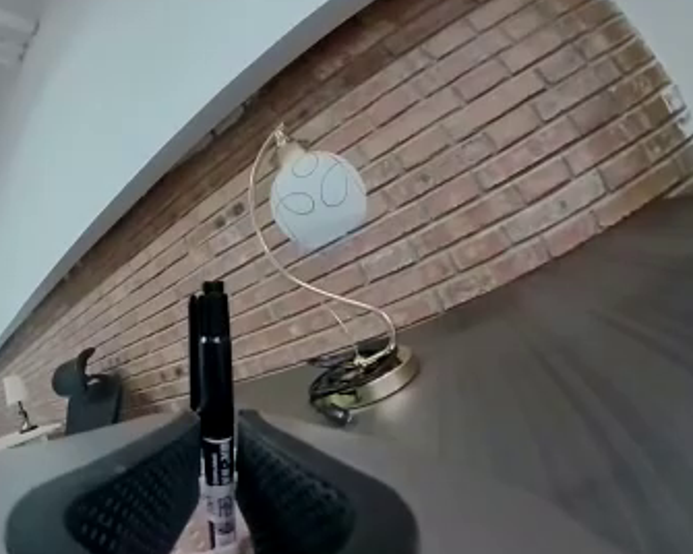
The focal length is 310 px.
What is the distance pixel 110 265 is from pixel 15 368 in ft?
5.78

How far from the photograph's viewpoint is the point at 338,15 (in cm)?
60.2

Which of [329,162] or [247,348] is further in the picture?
[247,348]

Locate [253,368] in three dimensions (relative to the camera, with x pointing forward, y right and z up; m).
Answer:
(0.837, -0.248, -0.263)

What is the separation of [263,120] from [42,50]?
1.43m

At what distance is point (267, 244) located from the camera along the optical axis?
0.79 meters

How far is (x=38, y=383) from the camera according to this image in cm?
130.0

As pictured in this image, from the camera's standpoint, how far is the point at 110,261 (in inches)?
38.12

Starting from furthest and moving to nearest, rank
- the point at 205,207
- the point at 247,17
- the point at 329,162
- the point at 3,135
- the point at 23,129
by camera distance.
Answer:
the point at 3,135 → the point at 23,129 → the point at 205,207 → the point at 247,17 → the point at 329,162

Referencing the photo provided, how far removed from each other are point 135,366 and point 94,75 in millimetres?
1152

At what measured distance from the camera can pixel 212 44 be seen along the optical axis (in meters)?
0.62

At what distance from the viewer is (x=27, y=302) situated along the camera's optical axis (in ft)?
3.37

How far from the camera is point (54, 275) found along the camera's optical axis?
37.85 inches

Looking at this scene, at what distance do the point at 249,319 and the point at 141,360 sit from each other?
21.25 inches

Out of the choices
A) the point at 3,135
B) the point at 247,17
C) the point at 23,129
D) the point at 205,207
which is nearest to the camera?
the point at 247,17

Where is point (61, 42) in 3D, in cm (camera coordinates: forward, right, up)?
(77.9, -117.0, 110.6)

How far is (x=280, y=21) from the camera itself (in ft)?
1.89

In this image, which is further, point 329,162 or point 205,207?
point 205,207

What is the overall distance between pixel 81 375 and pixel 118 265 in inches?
17.67

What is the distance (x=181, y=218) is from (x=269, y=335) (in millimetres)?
460

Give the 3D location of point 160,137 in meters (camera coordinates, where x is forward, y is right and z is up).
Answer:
(0.691, -0.479, 0.390)

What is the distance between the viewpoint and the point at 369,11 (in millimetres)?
657

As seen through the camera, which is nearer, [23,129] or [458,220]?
[458,220]
